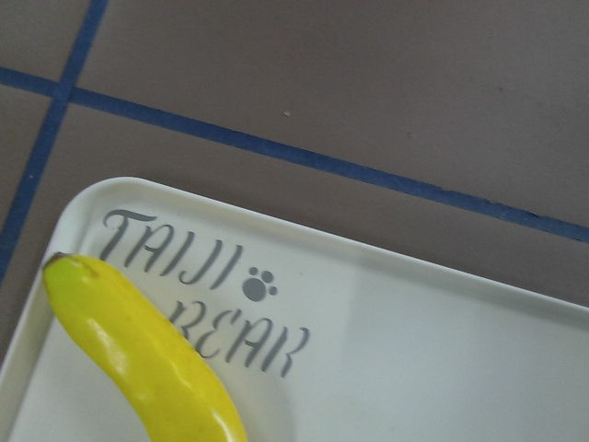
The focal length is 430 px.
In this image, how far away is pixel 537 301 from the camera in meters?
0.259

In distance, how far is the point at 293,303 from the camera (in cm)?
24.5

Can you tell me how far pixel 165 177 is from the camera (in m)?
0.247

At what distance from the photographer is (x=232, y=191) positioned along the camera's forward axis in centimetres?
25.1

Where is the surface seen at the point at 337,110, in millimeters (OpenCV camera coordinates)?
(26, -70, 267)

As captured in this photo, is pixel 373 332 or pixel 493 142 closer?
pixel 373 332

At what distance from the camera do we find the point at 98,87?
0.250 m

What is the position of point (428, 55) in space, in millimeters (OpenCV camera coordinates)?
(87, -110, 280)

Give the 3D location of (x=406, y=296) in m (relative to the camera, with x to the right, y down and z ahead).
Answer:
(0.066, 0.043, 0.254)

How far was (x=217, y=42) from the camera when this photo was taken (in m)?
0.263

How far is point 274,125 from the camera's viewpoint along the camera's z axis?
260 millimetres

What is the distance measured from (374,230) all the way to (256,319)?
0.087m

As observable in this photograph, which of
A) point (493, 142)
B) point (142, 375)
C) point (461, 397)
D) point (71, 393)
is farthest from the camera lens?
point (493, 142)

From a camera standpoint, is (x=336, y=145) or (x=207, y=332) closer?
(x=207, y=332)

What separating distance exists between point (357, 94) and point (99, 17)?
163 mm

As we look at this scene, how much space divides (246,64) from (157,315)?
0.156 m

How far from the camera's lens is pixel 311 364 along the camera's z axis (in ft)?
0.793

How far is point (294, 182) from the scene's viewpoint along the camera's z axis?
25.7 cm

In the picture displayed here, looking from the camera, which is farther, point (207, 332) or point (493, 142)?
point (493, 142)

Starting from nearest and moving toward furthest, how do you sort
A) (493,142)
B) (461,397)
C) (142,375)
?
(142,375) → (461,397) → (493,142)

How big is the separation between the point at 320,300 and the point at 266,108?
120mm

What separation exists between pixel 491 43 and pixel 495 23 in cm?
1.6

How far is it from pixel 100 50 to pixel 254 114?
98 millimetres
